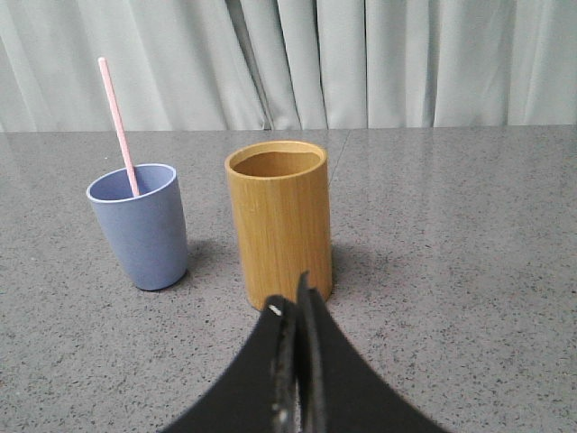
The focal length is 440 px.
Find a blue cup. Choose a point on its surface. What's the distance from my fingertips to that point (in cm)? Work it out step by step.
Where the fingertips would meet: at (297, 328), depth ≈ 11.7 cm
Blue cup: at (142, 225), depth ≈ 38.6 cm
Ahead = object depth − fingertip depth = 38.6 − 11.7 = 26.9 cm
Right of the fingertips ≈ -12.7 cm
Down from the fingertips ≈ -1.5 cm
Straight-line distance = √(ahead² + right² + down²) = √(26.9² + (-12.7)² + (-1.5)²) = 29.8 cm
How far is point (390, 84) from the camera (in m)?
0.738
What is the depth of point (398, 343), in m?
0.342
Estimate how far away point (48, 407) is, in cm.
32.3
